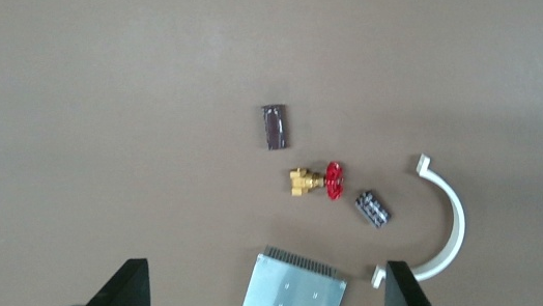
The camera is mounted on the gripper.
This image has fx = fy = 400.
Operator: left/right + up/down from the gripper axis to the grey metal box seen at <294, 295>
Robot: right by 1.3 centimetres; down by 20.4 centimetres
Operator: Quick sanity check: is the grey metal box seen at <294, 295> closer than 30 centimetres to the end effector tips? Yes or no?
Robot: no
